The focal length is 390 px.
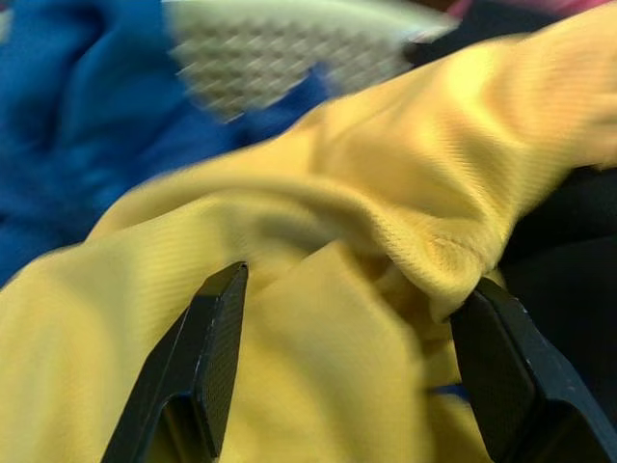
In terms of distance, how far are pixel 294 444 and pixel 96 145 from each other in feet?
0.375

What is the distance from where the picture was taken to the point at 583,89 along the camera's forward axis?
0.274ft

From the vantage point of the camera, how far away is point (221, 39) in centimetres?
17.4

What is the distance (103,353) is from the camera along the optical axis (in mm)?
95

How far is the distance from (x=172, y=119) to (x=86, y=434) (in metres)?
0.111

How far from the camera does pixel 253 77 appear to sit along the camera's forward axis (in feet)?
0.608

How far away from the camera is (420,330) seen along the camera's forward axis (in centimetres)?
9.4

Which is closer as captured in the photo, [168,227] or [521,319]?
[521,319]

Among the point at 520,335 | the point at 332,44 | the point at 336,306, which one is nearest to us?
the point at 520,335

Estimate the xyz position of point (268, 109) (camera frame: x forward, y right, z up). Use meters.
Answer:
(0.175, -0.018, 0.053)

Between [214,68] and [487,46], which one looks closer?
[487,46]

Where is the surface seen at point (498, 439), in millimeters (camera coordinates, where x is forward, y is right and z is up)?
(75, 37, -41)

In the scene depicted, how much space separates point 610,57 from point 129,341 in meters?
0.127

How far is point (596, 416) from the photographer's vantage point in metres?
0.060

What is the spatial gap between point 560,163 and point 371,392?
6.7 centimetres

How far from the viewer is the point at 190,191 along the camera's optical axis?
111mm

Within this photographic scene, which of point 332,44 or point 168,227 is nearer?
point 168,227

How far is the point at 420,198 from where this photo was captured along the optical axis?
90mm

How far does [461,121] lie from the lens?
0.289ft

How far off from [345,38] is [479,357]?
0.486ft

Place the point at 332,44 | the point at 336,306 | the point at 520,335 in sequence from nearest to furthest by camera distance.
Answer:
the point at 520,335 < the point at 336,306 < the point at 332,44

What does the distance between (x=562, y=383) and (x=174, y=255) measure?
0.282 feet

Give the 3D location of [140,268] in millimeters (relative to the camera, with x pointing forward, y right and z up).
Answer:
(95, -42, -10)
